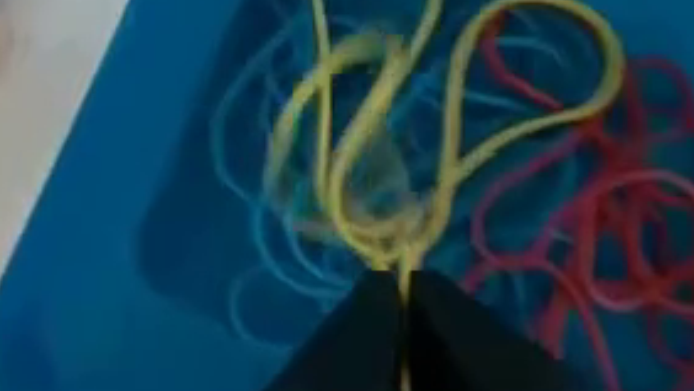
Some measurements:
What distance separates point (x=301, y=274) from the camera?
204mm.
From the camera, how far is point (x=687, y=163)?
207mm.
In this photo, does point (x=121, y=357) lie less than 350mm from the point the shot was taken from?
Yes.
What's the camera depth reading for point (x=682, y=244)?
210mm.
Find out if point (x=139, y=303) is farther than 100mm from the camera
Yes.
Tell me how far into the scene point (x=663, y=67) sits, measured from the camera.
201mm.
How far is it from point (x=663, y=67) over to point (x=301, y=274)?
106mm.
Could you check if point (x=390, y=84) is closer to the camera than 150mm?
No.
